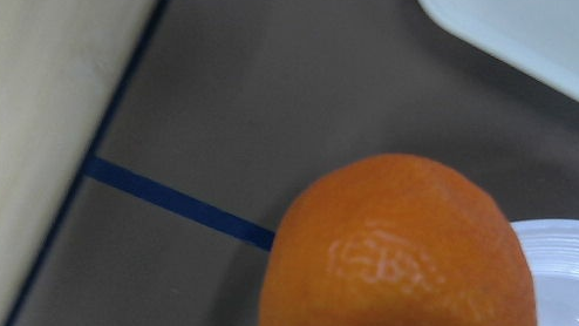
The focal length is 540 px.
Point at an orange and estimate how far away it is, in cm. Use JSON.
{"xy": [397, 316], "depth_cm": 10.8}
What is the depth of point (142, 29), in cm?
20.6
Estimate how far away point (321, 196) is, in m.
0.127
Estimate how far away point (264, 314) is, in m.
0.129
